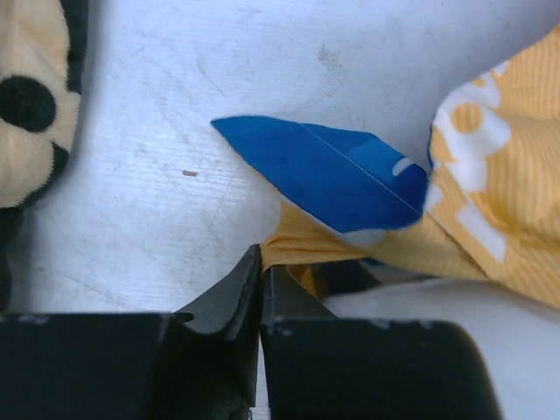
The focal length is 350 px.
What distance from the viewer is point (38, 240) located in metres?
0.235

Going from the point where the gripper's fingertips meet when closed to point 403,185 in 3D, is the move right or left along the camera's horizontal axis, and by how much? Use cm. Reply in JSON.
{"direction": "right", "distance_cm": 7.9}

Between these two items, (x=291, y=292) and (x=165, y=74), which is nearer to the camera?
(x=291, y=292)

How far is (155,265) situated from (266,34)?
0.179 m

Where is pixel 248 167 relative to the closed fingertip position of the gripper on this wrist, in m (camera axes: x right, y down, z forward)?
(-0.016, -0.047, 0.092)

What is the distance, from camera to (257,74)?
0.239 m

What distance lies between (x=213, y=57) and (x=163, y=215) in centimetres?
11.5

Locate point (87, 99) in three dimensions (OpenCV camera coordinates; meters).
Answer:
(-0.130, -0.076, 0.234)

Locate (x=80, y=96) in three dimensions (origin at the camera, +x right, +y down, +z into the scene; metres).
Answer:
(-0.127, -0.073, 0.220)

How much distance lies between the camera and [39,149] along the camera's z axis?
7.90 inches

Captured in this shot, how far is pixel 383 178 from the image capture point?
203 mm

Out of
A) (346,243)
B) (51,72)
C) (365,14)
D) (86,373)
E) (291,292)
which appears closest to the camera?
(86,373)

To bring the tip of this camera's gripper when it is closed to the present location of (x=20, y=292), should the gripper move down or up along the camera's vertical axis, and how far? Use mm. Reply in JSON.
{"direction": "down", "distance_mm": 40}

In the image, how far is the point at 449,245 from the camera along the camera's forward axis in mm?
154

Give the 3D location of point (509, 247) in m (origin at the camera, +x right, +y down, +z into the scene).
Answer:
(0.106, 0.017, 0.155)

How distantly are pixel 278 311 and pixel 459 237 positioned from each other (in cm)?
11.0

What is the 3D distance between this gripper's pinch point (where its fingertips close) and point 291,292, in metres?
0.058

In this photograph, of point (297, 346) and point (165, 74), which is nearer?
point (297, 346)

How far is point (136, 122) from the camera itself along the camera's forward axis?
0.775 ft

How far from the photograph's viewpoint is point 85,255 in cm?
23.7

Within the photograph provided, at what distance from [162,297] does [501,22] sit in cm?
31.5

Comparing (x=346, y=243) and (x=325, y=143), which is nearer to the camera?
(x=346, y=243)

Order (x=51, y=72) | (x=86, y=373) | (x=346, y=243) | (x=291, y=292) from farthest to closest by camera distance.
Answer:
(x=51, y=72) > (x=346, y=243) > (x=291, y=292) > (x=86, y=373)

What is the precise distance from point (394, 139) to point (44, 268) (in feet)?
0.860

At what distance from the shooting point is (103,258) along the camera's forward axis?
0.781 feet

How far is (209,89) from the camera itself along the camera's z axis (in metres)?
0.238
